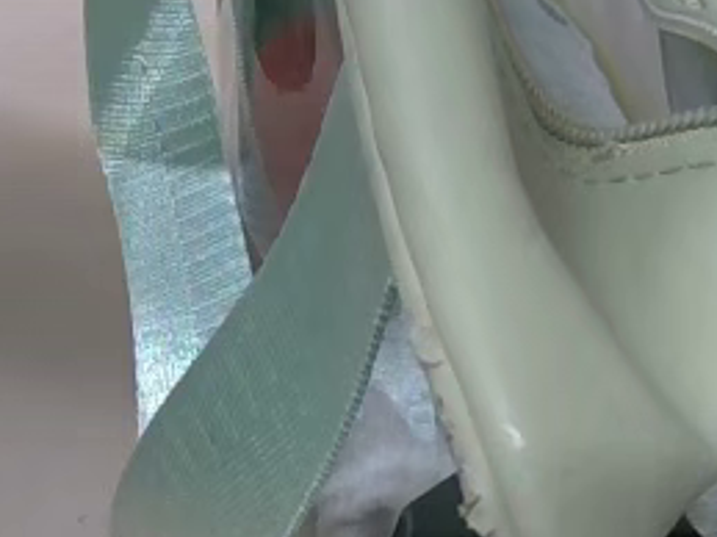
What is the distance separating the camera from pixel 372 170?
7.4cm

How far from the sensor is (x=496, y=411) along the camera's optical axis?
63 mm

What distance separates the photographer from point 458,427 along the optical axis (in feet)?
0.22

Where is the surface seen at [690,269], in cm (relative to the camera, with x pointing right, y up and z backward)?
(2.4, 0.0, -7.7)

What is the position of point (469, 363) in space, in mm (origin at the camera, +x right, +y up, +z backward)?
(7, -6, -65)

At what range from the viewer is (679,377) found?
74 millimetres

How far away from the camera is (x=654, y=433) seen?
0.07m

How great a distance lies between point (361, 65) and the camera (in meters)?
0.07

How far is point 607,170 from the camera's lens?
0.275 feet

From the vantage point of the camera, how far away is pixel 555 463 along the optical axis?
6.3cm

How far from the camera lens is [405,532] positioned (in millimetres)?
77
